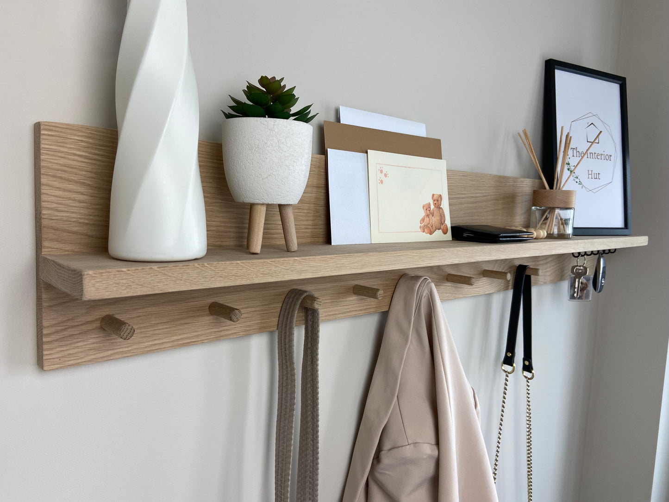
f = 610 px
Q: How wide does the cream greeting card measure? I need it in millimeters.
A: About 138 millimeters, judging by the image.
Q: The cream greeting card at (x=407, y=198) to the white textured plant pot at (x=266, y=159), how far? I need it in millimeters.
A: It comes to 284 millimeters.
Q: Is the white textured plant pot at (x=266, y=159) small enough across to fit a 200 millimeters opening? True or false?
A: true
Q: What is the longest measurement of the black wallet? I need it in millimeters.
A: About 119 millimeters, I think.
